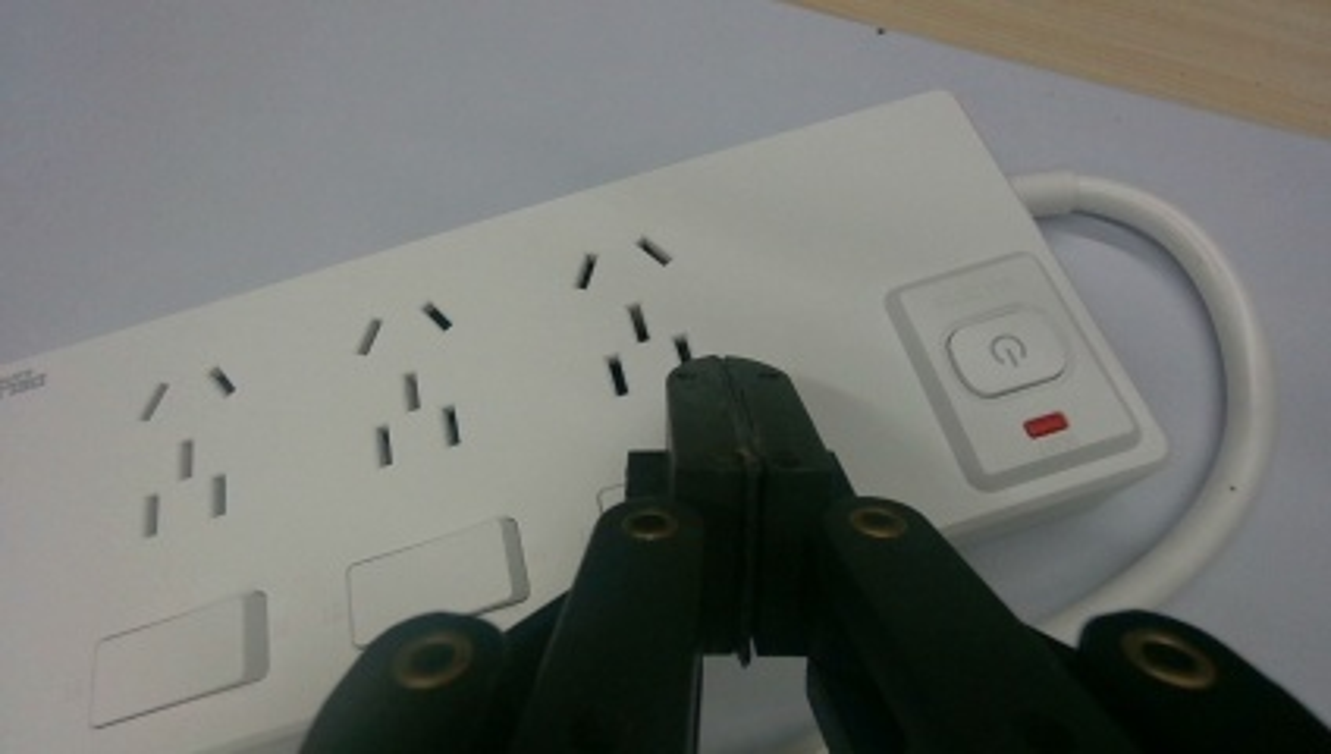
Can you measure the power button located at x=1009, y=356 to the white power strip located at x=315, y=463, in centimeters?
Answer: Best guess: 12.3 centimeters.
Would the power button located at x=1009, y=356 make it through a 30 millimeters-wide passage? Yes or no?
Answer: yes
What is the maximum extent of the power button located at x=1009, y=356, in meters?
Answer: I'd guess 0.019 meters.
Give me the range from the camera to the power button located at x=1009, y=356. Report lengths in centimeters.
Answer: It's about 11.4 centimeters away.
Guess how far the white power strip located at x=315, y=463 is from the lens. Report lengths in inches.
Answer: About 4.9 inches.
